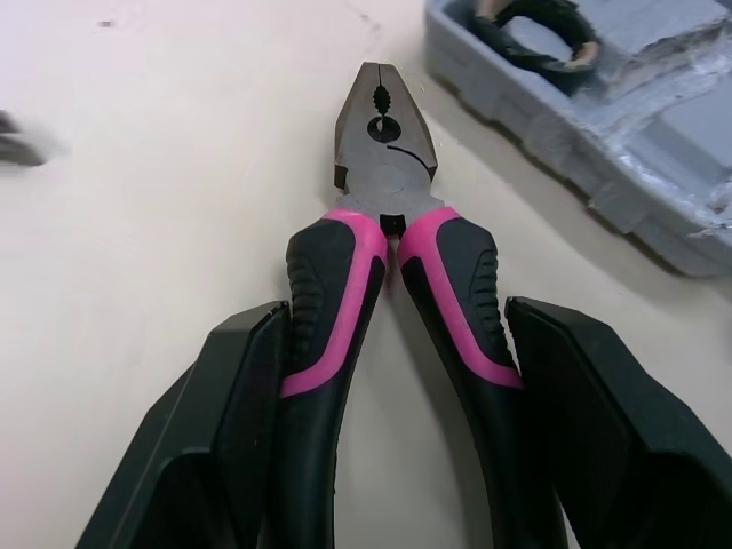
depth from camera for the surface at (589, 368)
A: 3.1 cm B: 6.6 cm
B: 6.6 cm
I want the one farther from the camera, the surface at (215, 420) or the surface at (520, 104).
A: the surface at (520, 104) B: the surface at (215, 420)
A: the surface at (520, 104)
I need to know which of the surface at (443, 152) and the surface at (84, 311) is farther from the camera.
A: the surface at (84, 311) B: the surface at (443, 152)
B: the surface at (443, 152)
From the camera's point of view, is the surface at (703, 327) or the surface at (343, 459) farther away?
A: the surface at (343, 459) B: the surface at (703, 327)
B: the surface at (703, 327)
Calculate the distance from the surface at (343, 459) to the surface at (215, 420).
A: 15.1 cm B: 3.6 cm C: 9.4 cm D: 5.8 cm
B: 3.6 cm
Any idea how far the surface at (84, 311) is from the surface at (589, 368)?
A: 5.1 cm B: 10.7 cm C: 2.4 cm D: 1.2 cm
B: 10.7 cm
